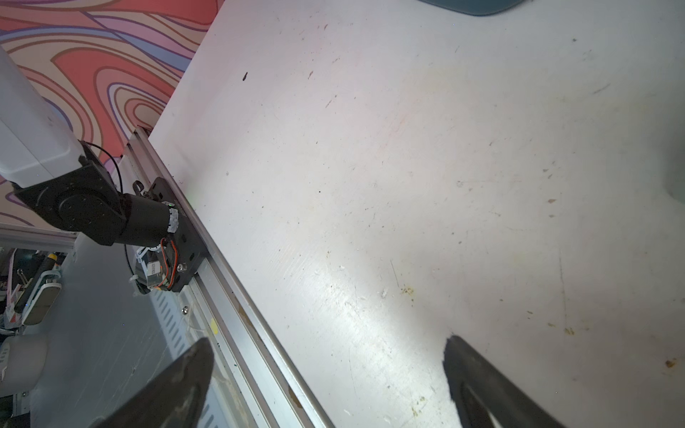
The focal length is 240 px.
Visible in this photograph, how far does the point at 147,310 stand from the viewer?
1.123ft

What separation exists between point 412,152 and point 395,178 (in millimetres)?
26

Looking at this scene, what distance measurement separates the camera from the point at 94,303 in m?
0.424

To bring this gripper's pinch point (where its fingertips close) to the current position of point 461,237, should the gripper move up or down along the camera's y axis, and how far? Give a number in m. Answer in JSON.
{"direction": "up", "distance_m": 0.034}

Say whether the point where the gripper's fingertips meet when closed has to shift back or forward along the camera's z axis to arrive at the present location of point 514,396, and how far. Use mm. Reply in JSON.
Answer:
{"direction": "back", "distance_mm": 31}

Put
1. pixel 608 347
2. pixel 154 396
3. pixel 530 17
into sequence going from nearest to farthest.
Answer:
1. pixel 154 396
2. pixel 608 347
3. pixel 530 17

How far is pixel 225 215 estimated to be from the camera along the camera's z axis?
31.6 cm

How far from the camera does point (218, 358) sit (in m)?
0.259

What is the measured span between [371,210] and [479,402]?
0.154 m

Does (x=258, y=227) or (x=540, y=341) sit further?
(x=258, y=227)

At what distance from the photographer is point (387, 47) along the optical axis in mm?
254

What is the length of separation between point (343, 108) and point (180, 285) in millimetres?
290

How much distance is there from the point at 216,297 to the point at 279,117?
0.726 feet

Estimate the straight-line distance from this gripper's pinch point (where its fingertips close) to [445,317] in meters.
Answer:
0.115

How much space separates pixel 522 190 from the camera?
168mm

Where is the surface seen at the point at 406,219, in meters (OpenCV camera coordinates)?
(0.064, 0.004, 0.202)

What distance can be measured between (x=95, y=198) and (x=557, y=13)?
18.22 inches

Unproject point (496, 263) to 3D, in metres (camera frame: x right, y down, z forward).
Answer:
(0.115, 0.032, 0.166)

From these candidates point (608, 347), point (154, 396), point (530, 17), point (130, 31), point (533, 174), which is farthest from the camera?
point (130, 31)

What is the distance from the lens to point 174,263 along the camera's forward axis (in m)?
0.320

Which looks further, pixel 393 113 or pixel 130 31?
pixel 130 31

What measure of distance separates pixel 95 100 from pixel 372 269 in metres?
0.611

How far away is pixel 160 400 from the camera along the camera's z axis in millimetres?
67

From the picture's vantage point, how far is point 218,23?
17.87 inches

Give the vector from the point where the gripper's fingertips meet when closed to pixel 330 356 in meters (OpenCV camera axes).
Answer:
(0.000, 0.064, 0.111)

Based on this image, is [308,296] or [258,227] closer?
[308,296]

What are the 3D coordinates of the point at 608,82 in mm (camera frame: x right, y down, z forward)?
(186, -82, 160)
